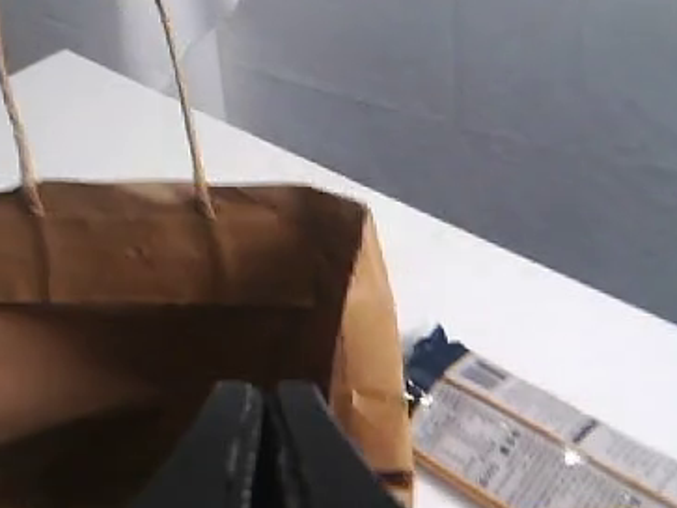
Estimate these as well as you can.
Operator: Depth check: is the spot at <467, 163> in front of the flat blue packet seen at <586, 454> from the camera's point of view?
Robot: No
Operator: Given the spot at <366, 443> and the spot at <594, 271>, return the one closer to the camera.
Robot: spot at <366, 443>
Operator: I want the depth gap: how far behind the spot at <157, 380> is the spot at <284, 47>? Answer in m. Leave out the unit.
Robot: 0.822
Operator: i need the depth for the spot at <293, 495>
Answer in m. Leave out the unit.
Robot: 0.089
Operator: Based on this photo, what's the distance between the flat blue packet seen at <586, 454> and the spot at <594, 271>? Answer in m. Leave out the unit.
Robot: 0.622
